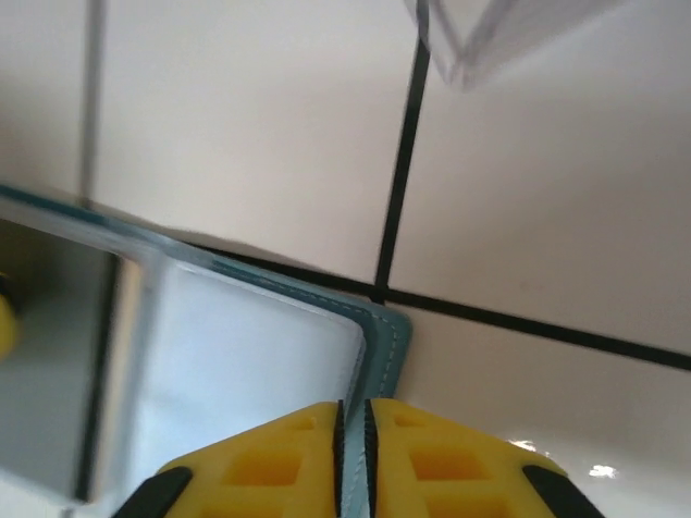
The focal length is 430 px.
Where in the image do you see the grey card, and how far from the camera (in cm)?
(52, 325), 13.5 cm

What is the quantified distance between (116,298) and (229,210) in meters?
0.043

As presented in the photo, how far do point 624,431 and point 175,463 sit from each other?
100mm

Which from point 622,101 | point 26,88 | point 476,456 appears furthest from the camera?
point 26,88

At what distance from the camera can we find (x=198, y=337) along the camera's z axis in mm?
129

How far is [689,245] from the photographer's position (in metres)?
0.094

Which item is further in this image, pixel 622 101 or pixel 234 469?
pixel 622 101

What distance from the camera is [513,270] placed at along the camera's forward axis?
104mm

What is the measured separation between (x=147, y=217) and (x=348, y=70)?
2.94 inches

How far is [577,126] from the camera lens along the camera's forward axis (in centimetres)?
9.7

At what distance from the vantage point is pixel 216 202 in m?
0.125

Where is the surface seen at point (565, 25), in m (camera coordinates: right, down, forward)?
(0.049, -0.052, 0.095)

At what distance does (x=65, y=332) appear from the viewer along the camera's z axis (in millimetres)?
133

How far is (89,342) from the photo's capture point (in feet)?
0.429

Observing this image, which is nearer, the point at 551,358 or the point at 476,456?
the point at 476,456

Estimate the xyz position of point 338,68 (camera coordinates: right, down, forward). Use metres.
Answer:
(-0.002, -0.049, 0.111)

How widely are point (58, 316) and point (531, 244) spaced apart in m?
0.140

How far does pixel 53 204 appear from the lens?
140 mm
